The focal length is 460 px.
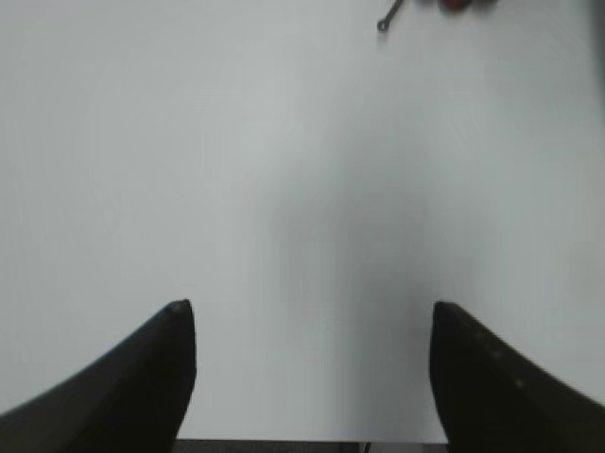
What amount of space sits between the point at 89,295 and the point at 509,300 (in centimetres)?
28.0

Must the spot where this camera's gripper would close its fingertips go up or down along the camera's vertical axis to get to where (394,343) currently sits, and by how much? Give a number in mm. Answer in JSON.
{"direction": "down", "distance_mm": 57}

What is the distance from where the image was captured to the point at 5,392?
33.7 centimetres

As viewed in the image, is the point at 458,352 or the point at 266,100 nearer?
the point at 458,352

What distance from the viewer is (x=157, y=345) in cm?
9.4

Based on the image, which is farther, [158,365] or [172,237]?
[172,237]

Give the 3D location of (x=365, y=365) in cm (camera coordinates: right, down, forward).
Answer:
(4.3, 10.6, 31.9)

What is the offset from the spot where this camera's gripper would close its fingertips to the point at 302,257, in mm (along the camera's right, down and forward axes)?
(-3, -1, 185)

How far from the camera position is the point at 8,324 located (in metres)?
0.33

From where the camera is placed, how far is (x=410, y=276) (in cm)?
30.4

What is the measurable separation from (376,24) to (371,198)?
0.10 metres

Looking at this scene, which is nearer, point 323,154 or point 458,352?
point 458,352

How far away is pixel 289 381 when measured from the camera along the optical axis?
1.064 feet

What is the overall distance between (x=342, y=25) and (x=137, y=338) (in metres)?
0.23

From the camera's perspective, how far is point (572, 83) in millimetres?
275

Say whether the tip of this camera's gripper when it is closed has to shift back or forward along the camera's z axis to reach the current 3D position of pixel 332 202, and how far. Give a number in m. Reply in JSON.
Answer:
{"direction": "forward", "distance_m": 0.176}

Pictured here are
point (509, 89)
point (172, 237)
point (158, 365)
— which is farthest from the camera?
point (172, 237)

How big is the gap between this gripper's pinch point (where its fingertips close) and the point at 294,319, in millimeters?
198

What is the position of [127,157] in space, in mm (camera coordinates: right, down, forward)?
(-112, -34, 297)

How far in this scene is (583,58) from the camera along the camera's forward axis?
272 millimetres

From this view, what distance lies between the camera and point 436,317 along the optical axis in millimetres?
114

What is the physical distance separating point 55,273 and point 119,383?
0.892 feet

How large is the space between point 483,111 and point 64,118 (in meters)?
0.26

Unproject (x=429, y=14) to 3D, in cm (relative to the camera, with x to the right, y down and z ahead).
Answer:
(7.4, -11.4, 27.1)

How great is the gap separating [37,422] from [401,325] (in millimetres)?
269

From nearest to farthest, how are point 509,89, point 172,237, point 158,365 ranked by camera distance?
point 158,365
point 509,89
point 172,237

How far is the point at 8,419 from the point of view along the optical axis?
2.71 inches
